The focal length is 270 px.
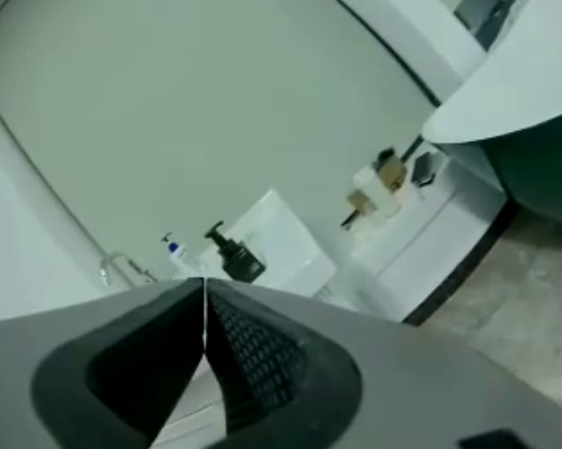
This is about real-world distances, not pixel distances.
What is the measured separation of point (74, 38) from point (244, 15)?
0.803m

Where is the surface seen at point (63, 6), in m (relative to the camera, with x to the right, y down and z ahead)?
(-0.988, -0.978, 0.712)

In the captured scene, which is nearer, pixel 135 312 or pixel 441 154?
pixel 135 312

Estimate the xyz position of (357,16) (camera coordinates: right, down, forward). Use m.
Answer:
(0.384, -0.860, 0.967)

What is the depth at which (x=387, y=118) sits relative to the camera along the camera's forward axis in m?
1.110

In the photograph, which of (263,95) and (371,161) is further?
(371,161)

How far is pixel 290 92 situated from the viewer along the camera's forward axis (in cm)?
101.2

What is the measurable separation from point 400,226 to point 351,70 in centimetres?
64.7

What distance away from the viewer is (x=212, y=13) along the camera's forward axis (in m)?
0.864

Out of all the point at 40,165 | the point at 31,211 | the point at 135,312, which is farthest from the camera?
the point at 40,165

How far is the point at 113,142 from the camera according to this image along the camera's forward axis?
947 mm

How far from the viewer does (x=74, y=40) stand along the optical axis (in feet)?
2.556

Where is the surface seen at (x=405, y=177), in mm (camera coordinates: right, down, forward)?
(507, -166, 1093)

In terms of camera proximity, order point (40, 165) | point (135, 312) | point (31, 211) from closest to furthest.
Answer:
point (135, 312), point (31, 211), point (40, 165)

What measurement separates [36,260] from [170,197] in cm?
64.2

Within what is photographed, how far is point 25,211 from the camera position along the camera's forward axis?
804 millimetres

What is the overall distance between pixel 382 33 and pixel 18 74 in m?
1.744

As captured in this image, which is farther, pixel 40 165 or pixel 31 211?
pixel 40 165

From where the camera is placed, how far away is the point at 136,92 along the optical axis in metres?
0.904

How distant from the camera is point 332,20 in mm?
958

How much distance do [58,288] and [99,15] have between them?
1235mm

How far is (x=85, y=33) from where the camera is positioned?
78.0cm

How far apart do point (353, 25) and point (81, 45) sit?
1.240m
